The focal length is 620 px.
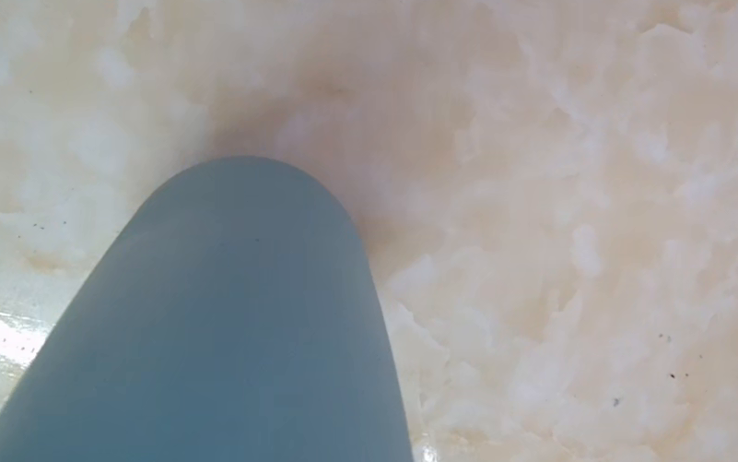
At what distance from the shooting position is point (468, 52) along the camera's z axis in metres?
0.277

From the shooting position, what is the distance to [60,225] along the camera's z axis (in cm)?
28.0

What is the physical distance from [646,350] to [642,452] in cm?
5.5

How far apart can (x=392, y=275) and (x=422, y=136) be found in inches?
2.46

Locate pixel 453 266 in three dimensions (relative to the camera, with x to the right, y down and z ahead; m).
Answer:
(0.042, 0.016, 0.297)

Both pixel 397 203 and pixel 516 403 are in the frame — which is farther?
pixel 516 403

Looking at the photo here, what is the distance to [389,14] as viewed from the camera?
0.890 feet

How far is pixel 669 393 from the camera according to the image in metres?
0.320

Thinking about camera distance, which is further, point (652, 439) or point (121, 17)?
point (652, 439)

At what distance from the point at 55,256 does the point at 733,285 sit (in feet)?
1.079

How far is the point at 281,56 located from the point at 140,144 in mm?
70

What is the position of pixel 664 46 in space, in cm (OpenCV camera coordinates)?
(14.0, -8.1, 28.3)

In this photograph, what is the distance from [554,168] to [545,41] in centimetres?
5.5

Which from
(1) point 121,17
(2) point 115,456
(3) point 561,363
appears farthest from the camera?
(3) point 561,363

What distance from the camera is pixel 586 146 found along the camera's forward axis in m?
0.289

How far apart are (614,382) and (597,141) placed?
0.119 m

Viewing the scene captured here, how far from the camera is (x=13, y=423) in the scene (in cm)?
9.4

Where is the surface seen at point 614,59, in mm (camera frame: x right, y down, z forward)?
(115, -75, 282)

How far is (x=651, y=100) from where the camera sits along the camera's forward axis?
0.287 meters

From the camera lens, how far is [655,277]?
1.003ft

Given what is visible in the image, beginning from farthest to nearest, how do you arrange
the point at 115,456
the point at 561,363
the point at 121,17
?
1. the point at 561,363
2. the point at 121,17
3. the point at 115,456

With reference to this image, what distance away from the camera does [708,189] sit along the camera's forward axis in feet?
0.979

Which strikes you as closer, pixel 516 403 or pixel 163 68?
pixel 163 68
